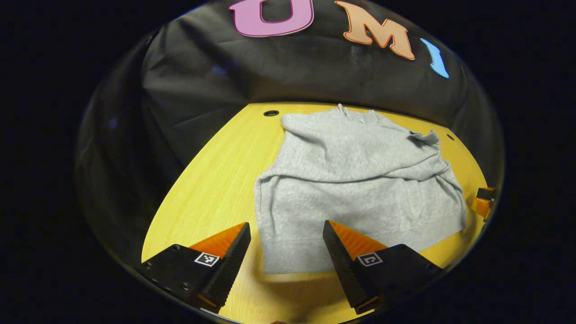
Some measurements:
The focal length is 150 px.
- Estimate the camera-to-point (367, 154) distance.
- 225 millimeters from the camera.
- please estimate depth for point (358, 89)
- About 424 millimeters.
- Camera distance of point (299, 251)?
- Looks like 143 millimeters.
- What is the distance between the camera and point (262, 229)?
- It's about 170 millimeters away.
